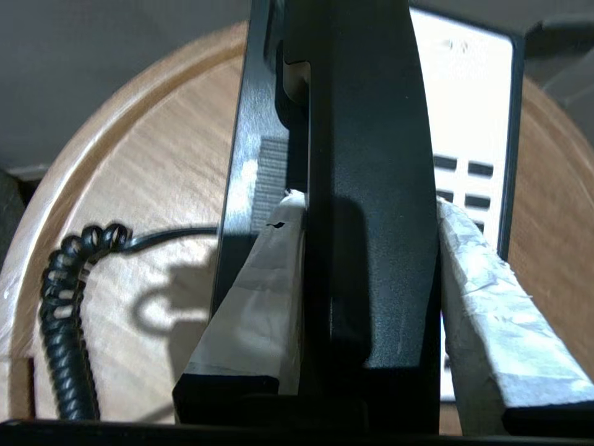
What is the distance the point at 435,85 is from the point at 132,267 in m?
0.194

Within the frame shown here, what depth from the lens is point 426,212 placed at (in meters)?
0.100

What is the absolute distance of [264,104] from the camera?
0.639 feet

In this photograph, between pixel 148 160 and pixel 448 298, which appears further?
pixel 148 160

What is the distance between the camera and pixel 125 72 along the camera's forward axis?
45.7 cm

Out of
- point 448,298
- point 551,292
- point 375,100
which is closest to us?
point 448,298

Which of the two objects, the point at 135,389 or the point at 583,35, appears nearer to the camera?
the point at 135,389

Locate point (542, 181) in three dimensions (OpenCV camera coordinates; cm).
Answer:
(18.2, -3.1, 28.2)

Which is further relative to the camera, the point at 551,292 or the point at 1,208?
the point at 1,208

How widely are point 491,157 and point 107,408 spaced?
24.8cm

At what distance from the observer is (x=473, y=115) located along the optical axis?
8.61 inches

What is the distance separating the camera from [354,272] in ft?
0.314

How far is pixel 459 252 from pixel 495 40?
0.188 meters

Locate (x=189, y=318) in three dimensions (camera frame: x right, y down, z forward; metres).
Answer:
(-0.058, 0.053, 0.230)

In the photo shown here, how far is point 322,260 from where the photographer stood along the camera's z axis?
0.097 metres

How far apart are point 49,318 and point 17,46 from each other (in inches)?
11.53

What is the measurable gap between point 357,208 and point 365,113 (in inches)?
1.05

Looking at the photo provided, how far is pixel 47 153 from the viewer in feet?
2.056

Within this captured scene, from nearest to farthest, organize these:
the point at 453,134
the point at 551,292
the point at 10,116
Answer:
the point at 453,134, the point at 551,292, the point at 10,116

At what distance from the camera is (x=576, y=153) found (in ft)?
0.902

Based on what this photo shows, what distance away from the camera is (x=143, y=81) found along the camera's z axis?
0.791ft

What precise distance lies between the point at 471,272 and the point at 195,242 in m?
0.179

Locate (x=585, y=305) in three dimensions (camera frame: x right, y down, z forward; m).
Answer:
(0.212, 0.060, 0.274)
